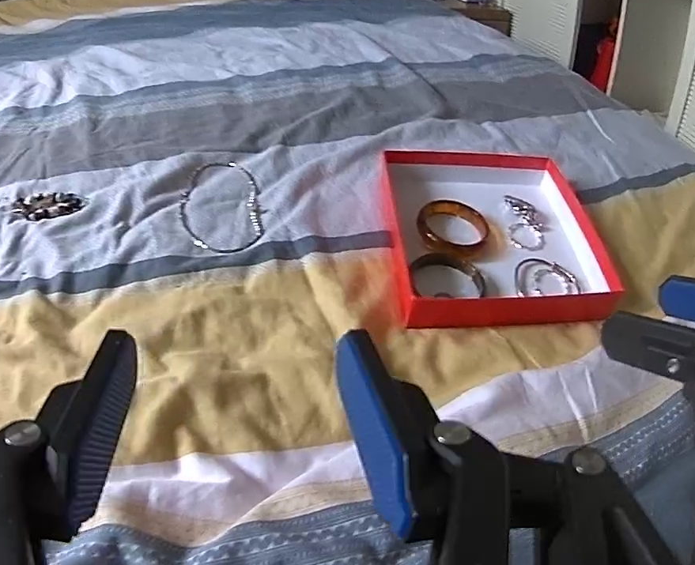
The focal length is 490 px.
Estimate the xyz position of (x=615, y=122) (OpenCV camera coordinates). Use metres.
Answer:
(0.460, -0.238, 0.689)

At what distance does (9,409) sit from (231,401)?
0.515ft

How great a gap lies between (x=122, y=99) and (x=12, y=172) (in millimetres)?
243

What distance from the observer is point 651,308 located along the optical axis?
1.347 ft

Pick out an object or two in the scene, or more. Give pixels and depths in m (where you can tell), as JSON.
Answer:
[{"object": "silver chain necklace", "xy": [224, 209]}, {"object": "bed", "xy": [85, 329], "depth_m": 0.341}]

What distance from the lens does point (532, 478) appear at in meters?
0.08

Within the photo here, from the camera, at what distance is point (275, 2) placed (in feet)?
3.93

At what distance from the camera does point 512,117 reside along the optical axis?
668 millimetres

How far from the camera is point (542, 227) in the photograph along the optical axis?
1.612 feet

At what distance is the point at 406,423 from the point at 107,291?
1.153 feet

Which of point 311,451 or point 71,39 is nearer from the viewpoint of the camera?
point 311,451

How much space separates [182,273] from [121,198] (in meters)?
0.14

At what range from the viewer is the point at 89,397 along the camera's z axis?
8.5 centimetres

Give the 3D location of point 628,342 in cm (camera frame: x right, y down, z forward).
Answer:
(10.8, 2.6, 16.3)

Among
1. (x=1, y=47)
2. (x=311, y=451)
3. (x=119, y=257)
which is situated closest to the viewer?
(x=311, y=451)

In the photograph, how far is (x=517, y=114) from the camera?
2.225 ft

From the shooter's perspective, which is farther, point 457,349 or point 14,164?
point 14,164

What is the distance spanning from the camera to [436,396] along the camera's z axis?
1.126 ft
